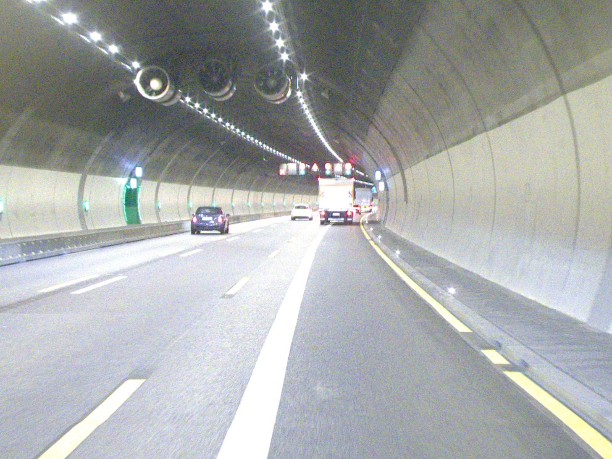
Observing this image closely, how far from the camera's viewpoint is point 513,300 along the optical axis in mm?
21990

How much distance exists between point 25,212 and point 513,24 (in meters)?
41.6

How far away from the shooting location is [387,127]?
66.2m

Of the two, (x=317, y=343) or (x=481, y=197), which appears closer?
(x=317, y=343)

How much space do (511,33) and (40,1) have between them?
22021 millimetres

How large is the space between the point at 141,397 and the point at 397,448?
122 inches

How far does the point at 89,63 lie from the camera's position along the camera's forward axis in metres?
55.4

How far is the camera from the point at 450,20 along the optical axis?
27.0m

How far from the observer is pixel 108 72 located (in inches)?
2350

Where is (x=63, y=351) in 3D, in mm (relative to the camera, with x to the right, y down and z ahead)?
(-2562, 1278, 15269)

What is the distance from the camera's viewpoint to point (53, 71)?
5252 cm

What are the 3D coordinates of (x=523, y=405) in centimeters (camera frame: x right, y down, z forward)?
(172, 138, 1134)

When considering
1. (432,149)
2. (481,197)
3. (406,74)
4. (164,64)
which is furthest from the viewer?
(164,64)

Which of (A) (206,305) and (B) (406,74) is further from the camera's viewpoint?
(B) (406,74)

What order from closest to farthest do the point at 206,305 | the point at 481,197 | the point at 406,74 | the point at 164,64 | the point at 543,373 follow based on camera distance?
the point at 543,373 → the point at 206,305 → the point at 481,197 → the point at 406,74 → the point at 164,64

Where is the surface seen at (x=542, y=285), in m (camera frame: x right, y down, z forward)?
(3.73, 0.88, 22.60)

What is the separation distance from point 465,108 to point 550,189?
35.9ft

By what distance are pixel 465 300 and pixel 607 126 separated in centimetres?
513

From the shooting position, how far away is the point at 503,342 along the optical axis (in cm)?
1636

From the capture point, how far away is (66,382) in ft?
41.4

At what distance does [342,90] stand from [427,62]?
33.6 metres

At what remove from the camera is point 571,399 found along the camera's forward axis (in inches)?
451

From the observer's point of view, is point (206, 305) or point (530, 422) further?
point (206, 305)
